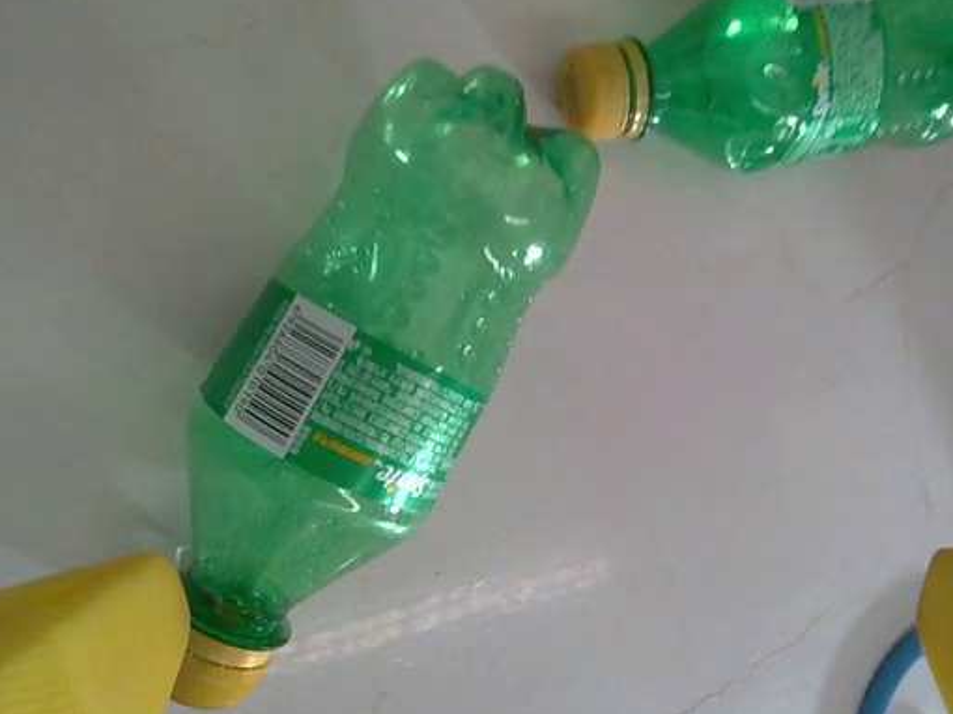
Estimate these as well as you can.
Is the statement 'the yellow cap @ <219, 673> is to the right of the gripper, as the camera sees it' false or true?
false

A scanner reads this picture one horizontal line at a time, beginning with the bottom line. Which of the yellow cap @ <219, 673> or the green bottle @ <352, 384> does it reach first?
the yellow cap

